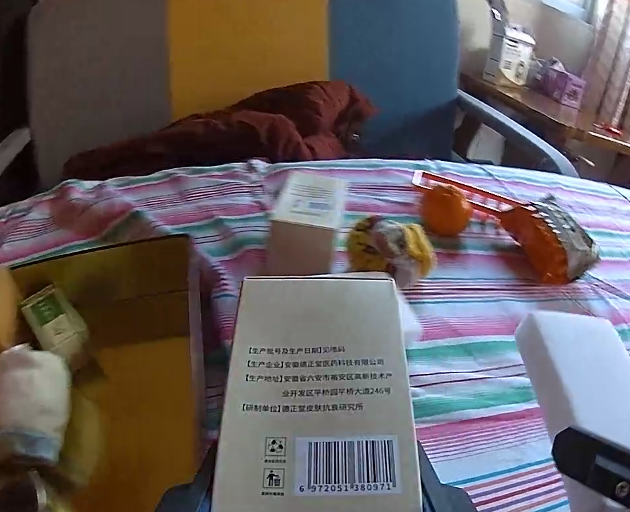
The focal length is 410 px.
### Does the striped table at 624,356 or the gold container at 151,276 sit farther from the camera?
The gold container

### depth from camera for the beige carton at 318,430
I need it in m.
0.094 metres

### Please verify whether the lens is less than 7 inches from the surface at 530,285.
No

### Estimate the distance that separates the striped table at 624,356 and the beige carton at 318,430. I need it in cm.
17.1 centimetres

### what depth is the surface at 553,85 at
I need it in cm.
124.0 centimetres

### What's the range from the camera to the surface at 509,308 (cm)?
32.1 centimetres

